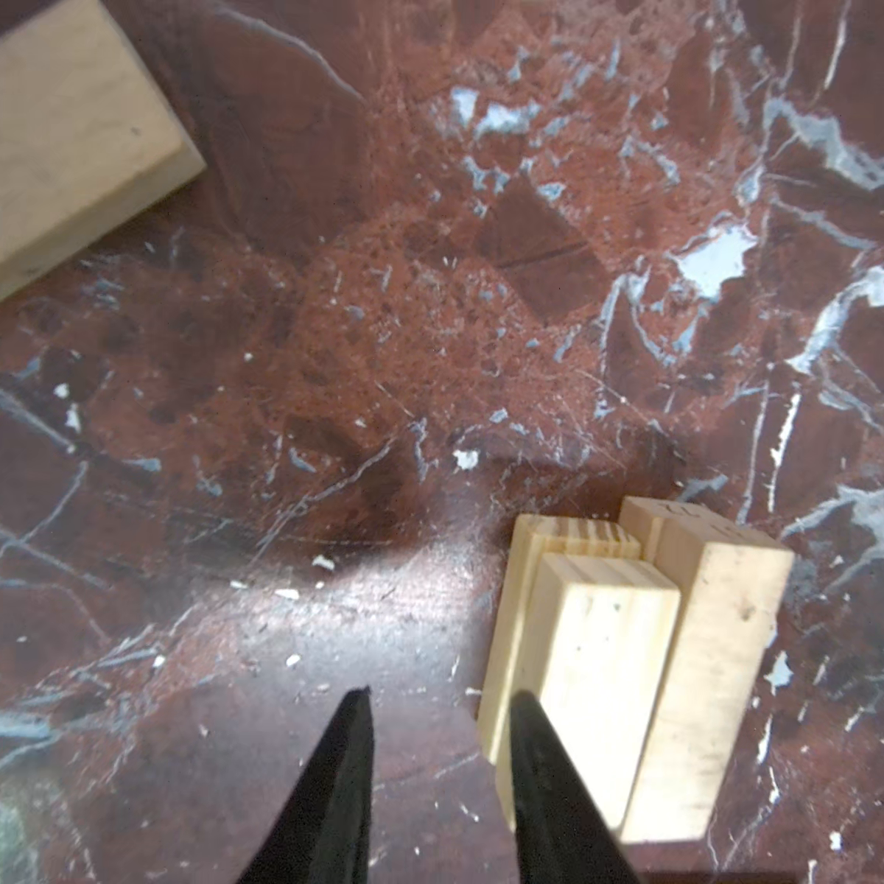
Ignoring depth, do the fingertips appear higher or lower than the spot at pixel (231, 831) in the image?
higher
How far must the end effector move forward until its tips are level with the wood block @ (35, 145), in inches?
1.3 in
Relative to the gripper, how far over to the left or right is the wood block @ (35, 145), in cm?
6.7 cm left
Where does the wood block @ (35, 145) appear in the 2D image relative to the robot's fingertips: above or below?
above
